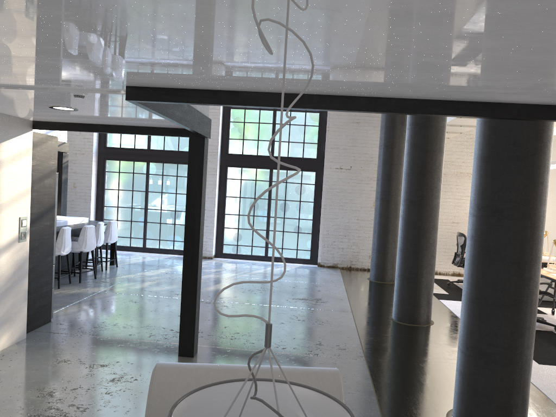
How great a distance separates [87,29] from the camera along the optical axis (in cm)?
180

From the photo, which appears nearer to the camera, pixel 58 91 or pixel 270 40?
pixel 270 40

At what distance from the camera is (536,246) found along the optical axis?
3.44 m

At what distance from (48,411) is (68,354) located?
4.02ft

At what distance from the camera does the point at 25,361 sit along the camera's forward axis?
14.6 ft

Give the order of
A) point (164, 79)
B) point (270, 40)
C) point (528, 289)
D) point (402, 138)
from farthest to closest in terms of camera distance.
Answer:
point (402, 138), point (528, 289), point (164, 79), point (270, 40)

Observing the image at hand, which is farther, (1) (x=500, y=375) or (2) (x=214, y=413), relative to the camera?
(1) (x=500, y=375)

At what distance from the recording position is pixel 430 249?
21.4ft

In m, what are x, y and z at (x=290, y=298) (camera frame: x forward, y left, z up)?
(7.73, -0.20, -1.32)

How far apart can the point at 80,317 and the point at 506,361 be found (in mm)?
4790

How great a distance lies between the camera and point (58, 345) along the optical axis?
16.2 ft

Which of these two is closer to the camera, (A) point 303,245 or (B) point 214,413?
(B) point 214,413

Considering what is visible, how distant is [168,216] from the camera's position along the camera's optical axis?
11.7 m

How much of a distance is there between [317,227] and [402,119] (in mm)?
3260

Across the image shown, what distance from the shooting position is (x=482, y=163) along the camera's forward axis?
3.55m

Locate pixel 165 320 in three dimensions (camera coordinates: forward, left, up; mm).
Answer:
(6059, 1411, -1317)

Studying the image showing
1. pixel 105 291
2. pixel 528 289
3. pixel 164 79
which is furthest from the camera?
pixel 105 291

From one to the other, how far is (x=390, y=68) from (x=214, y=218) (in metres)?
9.46

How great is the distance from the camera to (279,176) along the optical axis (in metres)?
11.5

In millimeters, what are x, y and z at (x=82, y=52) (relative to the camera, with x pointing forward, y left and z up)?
(2137, 869, 726)

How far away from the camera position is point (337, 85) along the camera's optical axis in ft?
8.16

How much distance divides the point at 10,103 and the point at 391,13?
3.44 m

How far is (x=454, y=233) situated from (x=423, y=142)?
5.07 m
